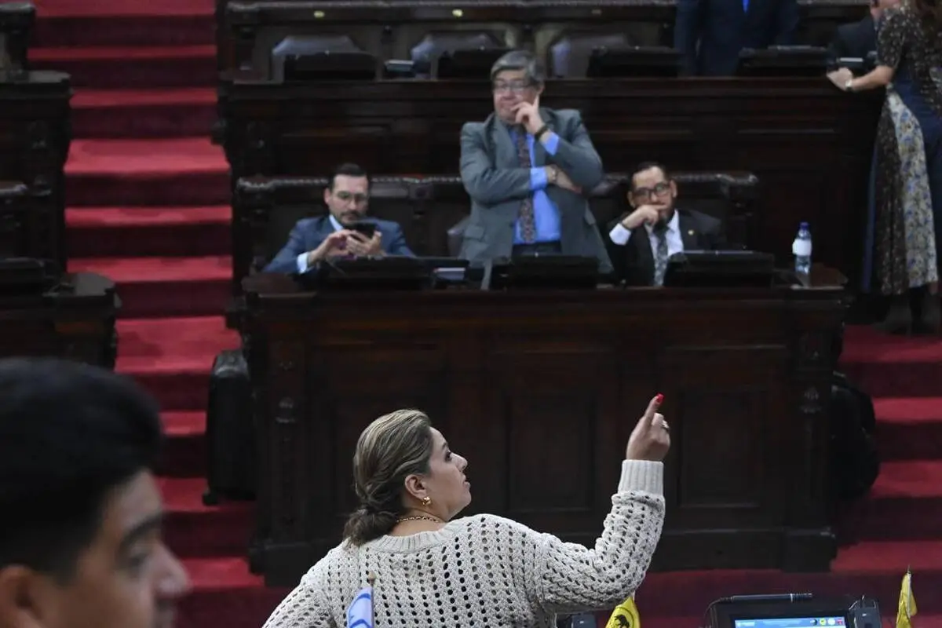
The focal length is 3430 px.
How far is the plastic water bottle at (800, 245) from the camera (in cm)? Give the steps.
Edge pixels: (803, 221), (803, 274)
Actual size across the line of sight ≈ 17.2 cm
Apparent size = 274 − 221 = 53 px
Depth = focal length × actual size ÷ apparent size = 3430 × 17.2 ÷ 53 = 1113.1 cm
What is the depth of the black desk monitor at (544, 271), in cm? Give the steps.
Edge pixels: (490, 272), (599, 271)
Actual size across the line of sight ≈ 31.3 cm
Apparent size = √((599 − 490)² + (272 − 271)²) = 109 px
Depth = focal length × actual size ÷ apparent size = 3430 × 31.3 ÷ 109 = 984.9 cm
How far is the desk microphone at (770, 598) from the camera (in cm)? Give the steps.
Edge pixels: (716, 600), (813, 596)
Actual size across the line of sight ≈ 18.5 cm
Apparent size = √((813 − 716)² + (600 − 596)²) = 97 px
Depth = focal length × actual size ÷ apparent size = 3430 × 18.5 ÷ 97 = 654.2 cm
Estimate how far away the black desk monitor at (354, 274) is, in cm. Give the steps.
Edge pixels: (296, 275), (430, 273)
Actual size across the line of sight ≈ 38.3 cm
Apparent size = √((430 − 296)² + (275 − 273)²) = 134 px
Depth = focal length × actual size ÷ apparent size = 3430 × 38.3 ÷ 134 = 980.4 cm
